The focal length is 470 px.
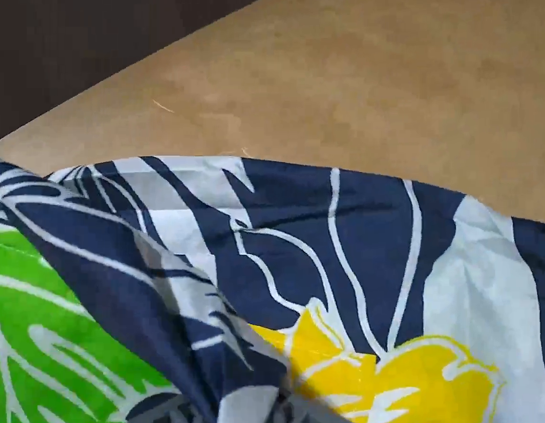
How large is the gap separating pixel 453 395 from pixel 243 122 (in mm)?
224

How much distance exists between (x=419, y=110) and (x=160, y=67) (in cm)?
22.1

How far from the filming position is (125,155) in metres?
0.326

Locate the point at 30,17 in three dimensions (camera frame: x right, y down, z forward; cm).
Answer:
(-43.0, -35.5, 80.2)

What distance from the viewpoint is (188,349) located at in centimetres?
13.1

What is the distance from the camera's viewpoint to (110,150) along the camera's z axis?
13.13 inches

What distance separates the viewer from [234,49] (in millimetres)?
398

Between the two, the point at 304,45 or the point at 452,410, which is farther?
the point at 304,45

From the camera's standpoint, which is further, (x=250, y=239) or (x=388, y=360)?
(x=250, y=239)

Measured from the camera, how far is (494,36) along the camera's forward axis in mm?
350

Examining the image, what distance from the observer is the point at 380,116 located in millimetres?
306

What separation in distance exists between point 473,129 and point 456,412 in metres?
0.183

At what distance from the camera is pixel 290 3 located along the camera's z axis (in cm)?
44.0

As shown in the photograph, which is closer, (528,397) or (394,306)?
(528,397)

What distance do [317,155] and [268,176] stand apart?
0.180 feet

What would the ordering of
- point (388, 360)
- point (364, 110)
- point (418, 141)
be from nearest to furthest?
point (388, 360) → point (418, 141) → point (364, 110)

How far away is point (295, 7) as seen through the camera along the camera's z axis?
0.431 metres

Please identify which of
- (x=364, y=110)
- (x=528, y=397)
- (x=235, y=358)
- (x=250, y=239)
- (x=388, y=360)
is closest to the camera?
(x=235, y=358)

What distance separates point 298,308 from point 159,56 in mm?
296

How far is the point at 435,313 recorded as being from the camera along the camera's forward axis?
19.4 cm

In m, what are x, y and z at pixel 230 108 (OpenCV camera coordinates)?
(-0.029, -0.075, 0.341)

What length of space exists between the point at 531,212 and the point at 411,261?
7.9 centimetres

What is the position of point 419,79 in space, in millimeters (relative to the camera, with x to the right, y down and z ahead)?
(102, -92, 326)
